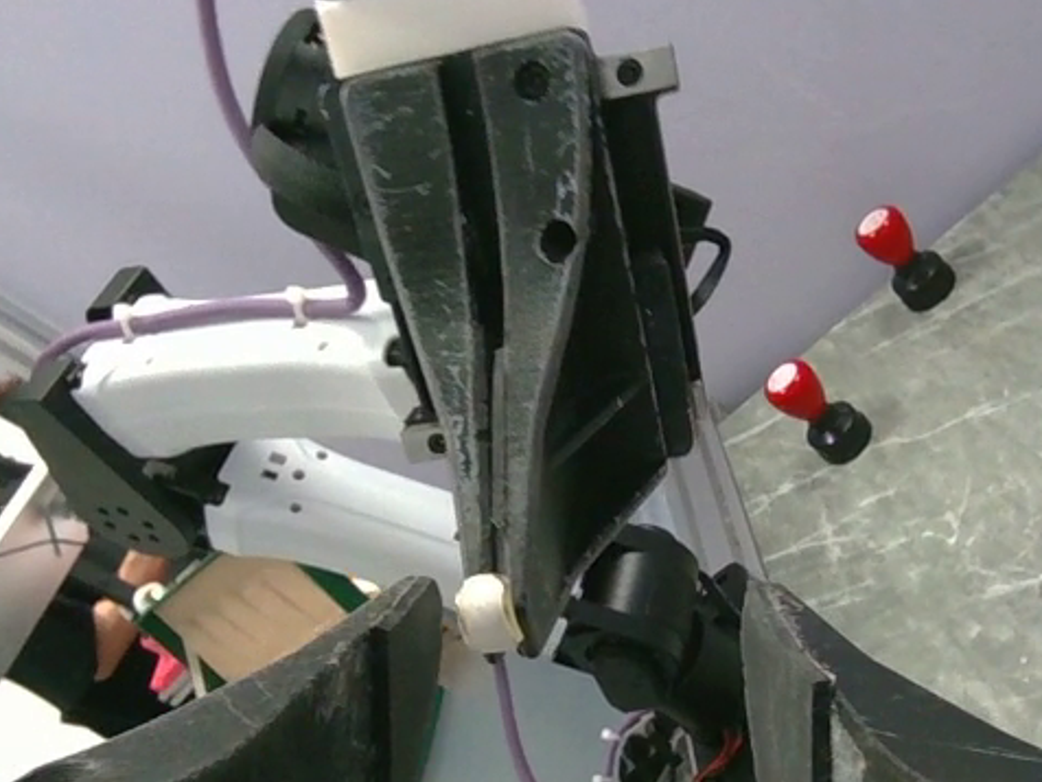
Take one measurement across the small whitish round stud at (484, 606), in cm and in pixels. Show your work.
Real size ≈ 1.4 cm
Edges: (477, 577), (495, 651)
Apparent size = sqrt((495 - 477)^2 + (651 - 577)^2) = 76 px
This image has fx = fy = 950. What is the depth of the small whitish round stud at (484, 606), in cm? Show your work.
Distance from the camera = focal length * real size / apparent size = 950 * 1.4 / 76 = 17.5 cm
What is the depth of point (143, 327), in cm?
42.0
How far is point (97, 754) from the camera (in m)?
0.084
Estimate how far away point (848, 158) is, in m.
0.699
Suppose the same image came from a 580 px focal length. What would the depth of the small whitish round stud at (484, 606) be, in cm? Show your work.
Distance from the camera = focal length * real size / apparent size = 580 * 1.4 / 76 = 10.7 cm
